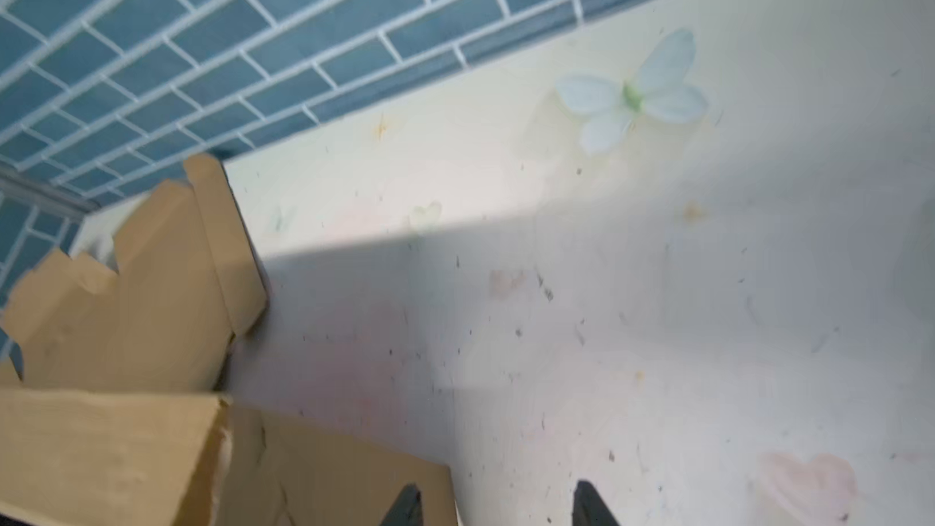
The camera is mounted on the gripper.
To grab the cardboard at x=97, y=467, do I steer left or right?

Left

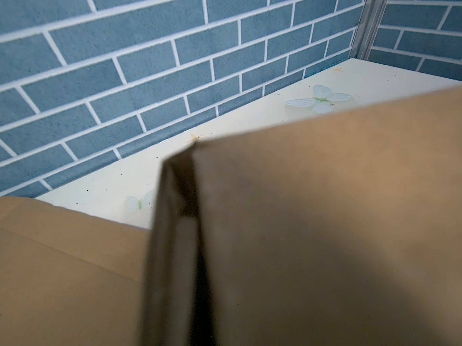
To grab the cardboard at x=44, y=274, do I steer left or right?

Left

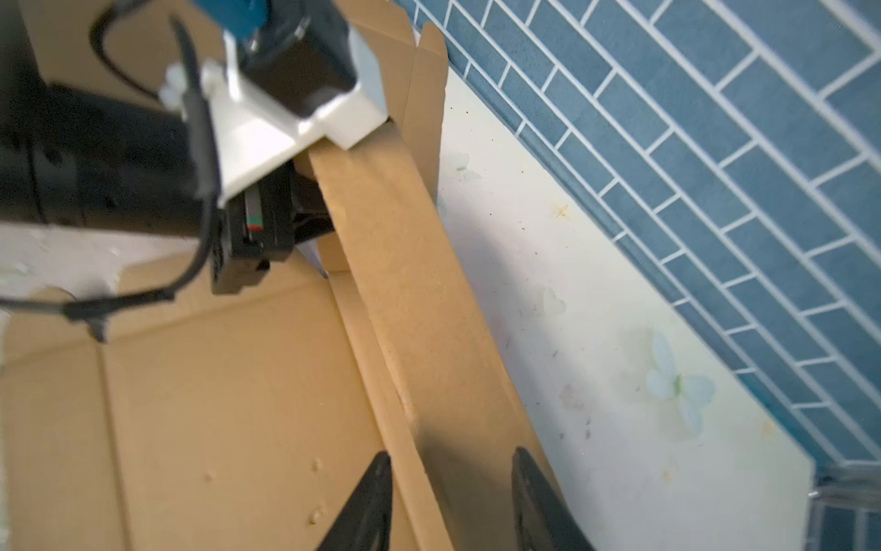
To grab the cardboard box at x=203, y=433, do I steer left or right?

Left

